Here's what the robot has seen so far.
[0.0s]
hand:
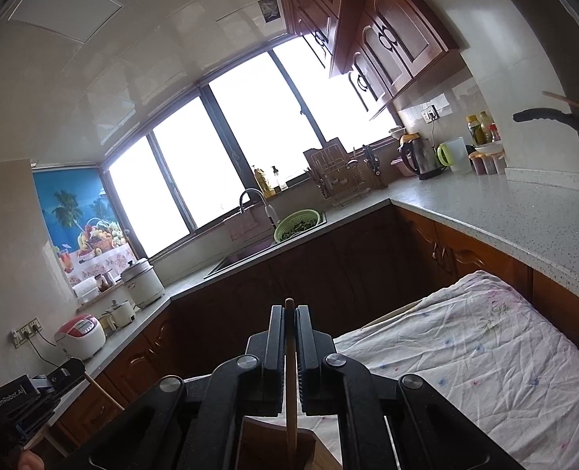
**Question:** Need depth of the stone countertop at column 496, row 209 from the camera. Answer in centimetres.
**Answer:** 46.9 centimetres

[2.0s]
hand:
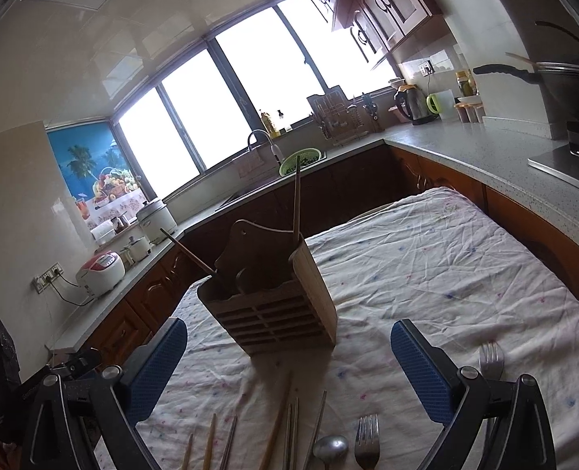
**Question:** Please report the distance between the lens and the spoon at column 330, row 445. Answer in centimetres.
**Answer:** 17.4 centimetres

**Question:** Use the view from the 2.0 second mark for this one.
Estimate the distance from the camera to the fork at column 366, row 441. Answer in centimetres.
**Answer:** 16.0 centimetres

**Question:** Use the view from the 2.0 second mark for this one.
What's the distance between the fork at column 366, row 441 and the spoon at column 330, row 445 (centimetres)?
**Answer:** 3.8 centimetres

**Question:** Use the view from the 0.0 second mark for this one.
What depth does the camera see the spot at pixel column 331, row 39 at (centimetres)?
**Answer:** 105.1 centimetres

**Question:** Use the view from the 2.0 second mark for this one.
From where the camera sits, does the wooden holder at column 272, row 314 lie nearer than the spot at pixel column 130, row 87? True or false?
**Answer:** true

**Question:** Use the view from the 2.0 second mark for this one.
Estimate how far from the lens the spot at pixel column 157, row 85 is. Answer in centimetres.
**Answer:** 188.3 centimetres

